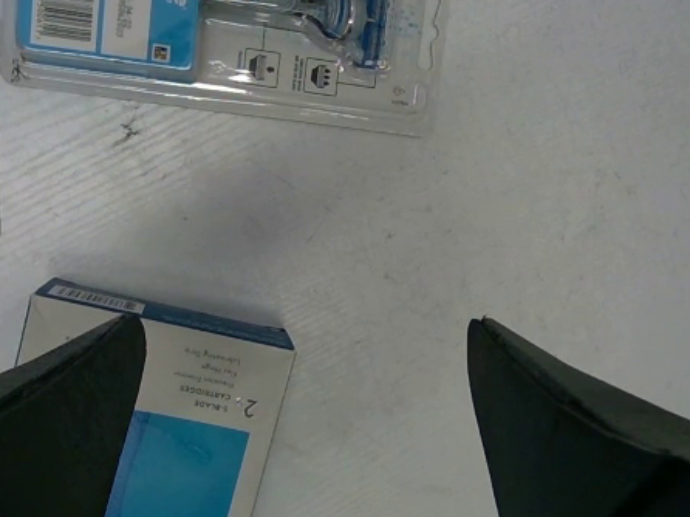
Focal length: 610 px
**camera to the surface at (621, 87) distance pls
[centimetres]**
32

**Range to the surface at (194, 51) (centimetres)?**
25

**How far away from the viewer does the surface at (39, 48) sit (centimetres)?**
23

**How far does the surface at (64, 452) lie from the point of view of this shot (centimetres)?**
10

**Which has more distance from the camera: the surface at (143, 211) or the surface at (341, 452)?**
surface at (341, 452)

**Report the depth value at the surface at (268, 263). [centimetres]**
29

